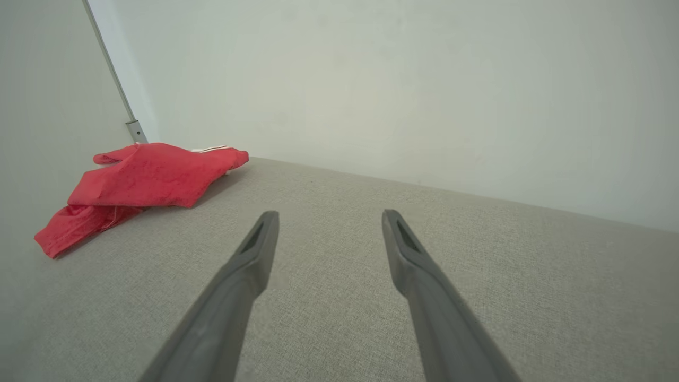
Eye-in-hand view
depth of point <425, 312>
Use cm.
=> Around 6.8 centimetres.
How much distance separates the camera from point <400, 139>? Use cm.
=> Around 54.3 centimetres.
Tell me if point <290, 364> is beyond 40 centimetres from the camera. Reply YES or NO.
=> NO.
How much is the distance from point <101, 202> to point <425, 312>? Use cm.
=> Around 43.0 centimetres.
